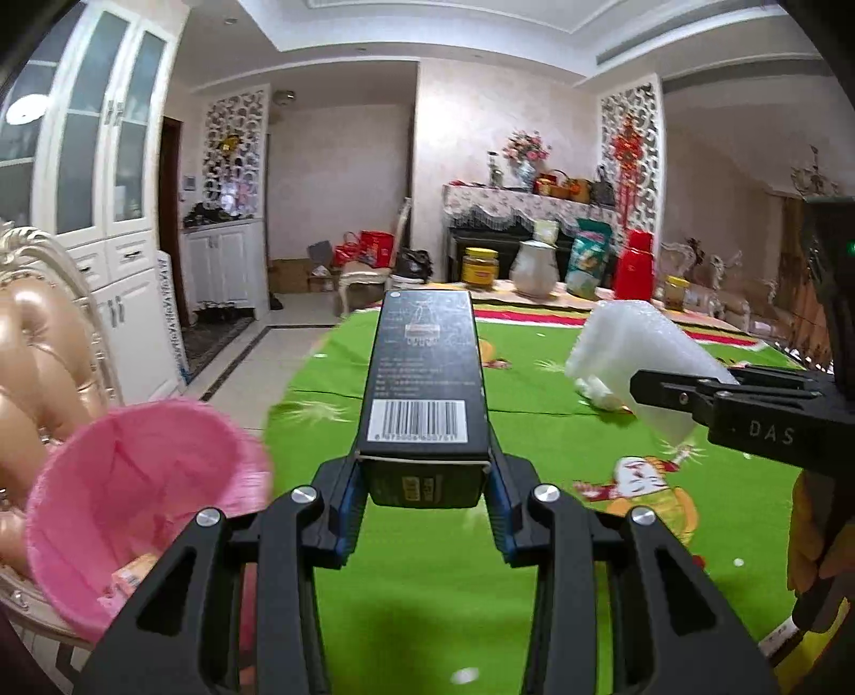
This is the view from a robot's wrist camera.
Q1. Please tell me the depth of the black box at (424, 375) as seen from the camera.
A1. 10.6 centimeters.

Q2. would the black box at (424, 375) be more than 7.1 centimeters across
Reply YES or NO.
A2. NO.

